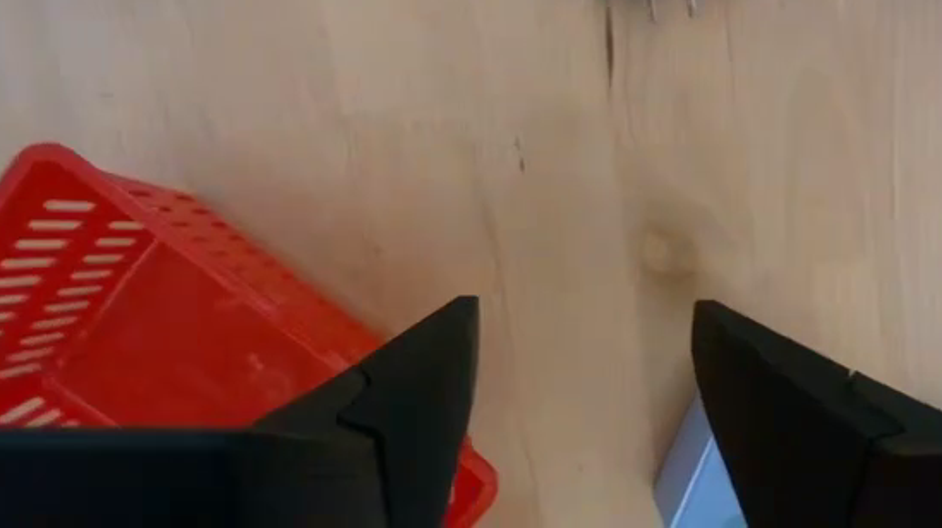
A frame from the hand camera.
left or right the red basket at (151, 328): left
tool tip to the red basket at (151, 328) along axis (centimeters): 8
